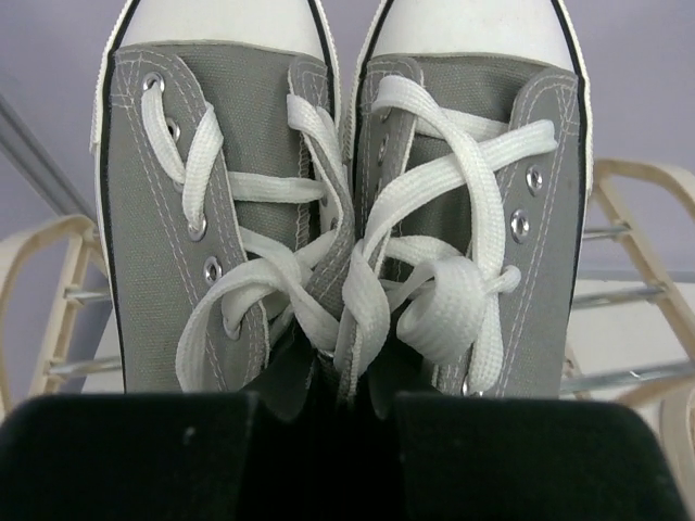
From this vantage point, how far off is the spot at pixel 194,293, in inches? Roughly 4.9 inches from the viewpoint.
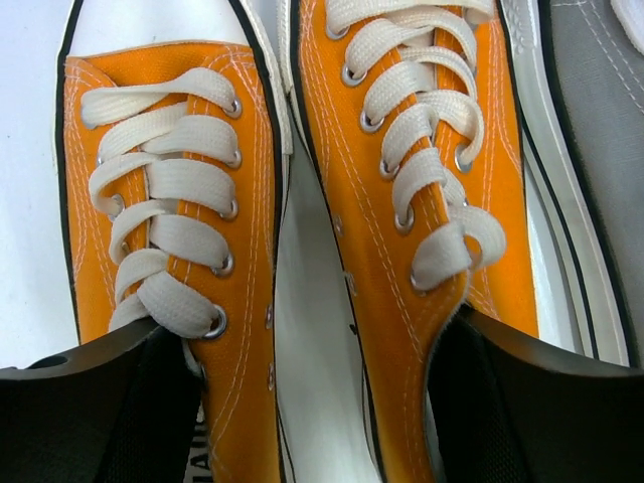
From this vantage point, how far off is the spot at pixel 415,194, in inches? Roughly 4.1 inches from the viewpoint.
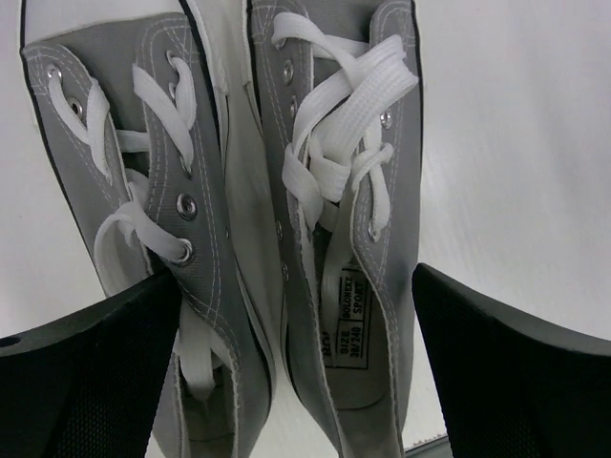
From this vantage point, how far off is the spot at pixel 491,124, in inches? Roughly 8.2 inches from the viewpoint.
